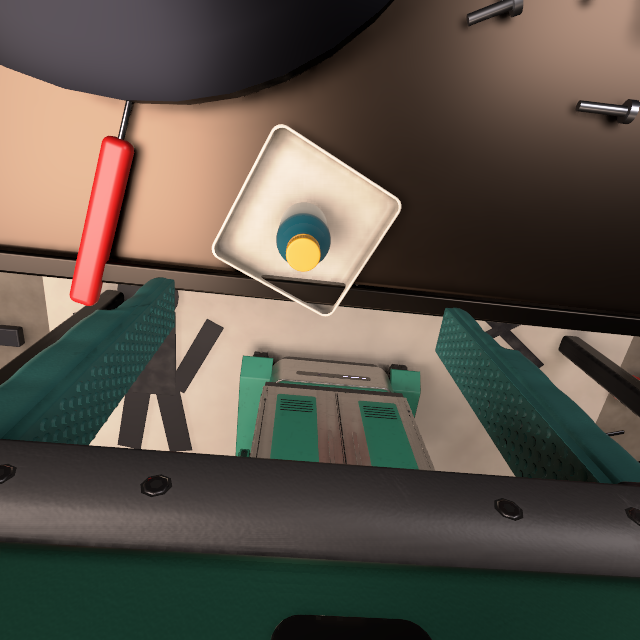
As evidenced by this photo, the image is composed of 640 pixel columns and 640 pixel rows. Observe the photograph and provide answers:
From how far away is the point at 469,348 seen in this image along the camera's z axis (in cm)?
17.7

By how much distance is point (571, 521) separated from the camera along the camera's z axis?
7.2 cm

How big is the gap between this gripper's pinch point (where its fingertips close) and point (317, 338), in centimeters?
115.4

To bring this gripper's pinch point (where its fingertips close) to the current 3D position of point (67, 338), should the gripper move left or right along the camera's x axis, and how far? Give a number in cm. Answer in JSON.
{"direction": "left", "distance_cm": 7.3}

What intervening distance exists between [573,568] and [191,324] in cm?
133.8

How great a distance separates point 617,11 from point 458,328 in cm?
41.9

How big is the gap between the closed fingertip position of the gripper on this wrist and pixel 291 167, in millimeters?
280

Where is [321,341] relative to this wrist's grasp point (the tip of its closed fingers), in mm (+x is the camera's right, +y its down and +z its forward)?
(9, 70, 1157)

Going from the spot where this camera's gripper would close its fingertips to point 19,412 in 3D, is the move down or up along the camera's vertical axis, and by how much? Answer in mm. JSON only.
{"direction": "down", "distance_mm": 23}

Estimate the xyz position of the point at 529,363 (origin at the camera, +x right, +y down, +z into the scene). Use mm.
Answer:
(76, 16, 156)

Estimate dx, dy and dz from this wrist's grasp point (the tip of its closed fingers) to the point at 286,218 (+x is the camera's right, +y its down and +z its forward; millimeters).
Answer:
(-25, -89, 176)

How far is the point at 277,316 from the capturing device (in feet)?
4.354

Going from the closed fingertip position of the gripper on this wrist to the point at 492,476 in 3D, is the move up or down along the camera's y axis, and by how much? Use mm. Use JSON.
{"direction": "down", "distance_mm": 31}

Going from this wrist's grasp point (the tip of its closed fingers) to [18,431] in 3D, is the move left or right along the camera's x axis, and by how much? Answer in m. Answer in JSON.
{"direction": "left", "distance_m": 0.060}

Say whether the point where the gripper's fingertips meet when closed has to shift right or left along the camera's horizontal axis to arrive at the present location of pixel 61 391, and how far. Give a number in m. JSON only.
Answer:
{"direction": "left", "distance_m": 0.060}

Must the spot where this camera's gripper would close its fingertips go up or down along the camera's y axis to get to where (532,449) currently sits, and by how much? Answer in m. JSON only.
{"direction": "down", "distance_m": 0.040}

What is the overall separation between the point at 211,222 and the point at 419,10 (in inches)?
11.17

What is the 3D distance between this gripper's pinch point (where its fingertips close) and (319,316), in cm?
112.3

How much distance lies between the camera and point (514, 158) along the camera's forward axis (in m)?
0.447

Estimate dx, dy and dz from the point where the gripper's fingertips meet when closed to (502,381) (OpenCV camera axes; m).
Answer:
(0.068, 0.023, -0.060)
